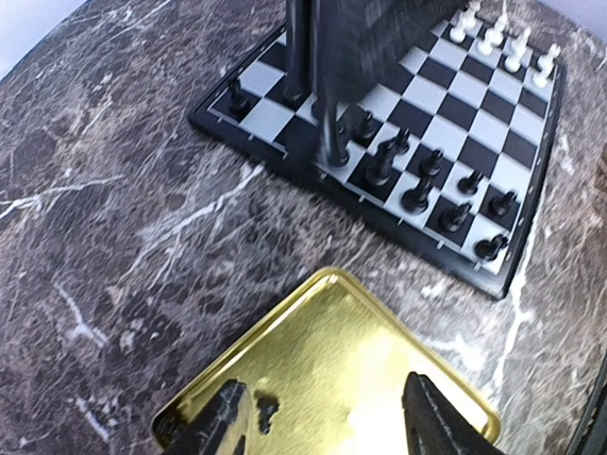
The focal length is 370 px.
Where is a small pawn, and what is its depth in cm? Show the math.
Position in the image: (415, 199)
Endpoints: (412, 213), (419, 180)
Size in the image = √((419 − 412)² + (213 − 180)²) = 34 px
Real size ≈ 2.4 cm
Depth = focal length × real size ÷ size in the image = 370 × 2.4 ÷ 34 = 26.1 cm
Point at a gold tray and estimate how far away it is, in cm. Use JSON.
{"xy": [332, 353], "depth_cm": 22.5}
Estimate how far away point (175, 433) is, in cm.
18.9
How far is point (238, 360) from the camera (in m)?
0.22
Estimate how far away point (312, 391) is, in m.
0.21
